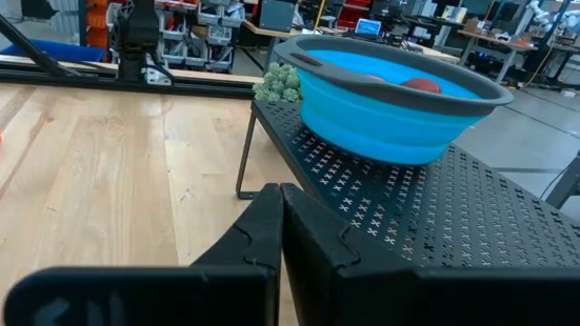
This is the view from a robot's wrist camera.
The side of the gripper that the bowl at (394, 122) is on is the right.
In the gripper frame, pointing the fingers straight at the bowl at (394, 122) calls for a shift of 10.3 centimeters right and 2.4 centimeters down.
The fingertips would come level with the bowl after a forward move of 15.0 centimeters.
